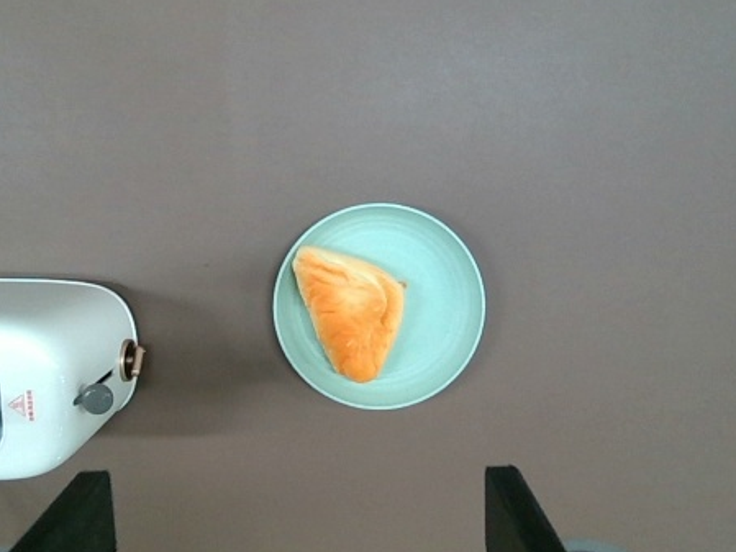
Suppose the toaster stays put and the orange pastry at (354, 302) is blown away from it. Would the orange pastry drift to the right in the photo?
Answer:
yes
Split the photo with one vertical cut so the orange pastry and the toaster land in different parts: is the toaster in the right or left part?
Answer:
left
